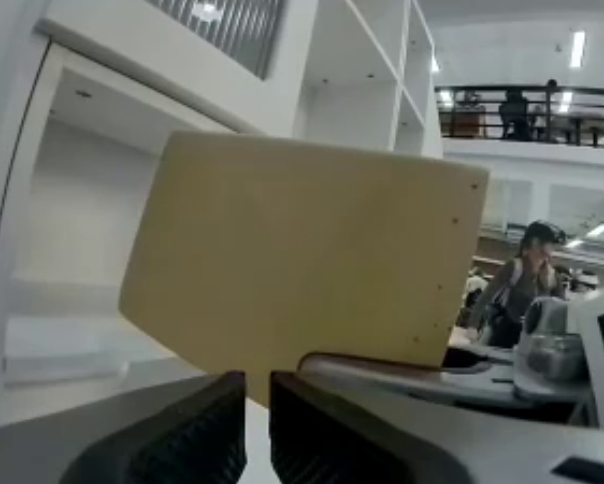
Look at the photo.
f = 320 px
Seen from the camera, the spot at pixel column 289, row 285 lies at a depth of 0.171 metres.
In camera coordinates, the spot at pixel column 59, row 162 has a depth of 0.368 metres.
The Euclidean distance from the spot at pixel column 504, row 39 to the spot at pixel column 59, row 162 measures 5.269 metres.
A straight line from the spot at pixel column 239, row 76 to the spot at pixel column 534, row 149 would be 4.892 metres long.
